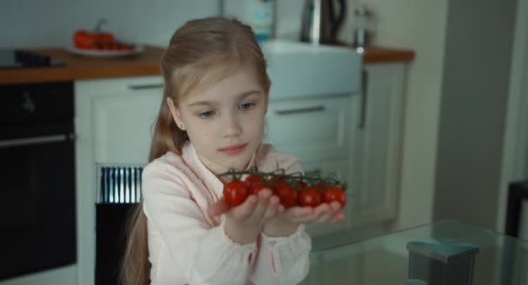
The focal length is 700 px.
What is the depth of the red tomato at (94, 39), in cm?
252.1
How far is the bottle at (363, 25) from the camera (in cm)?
316.4
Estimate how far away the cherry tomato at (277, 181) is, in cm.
87.4
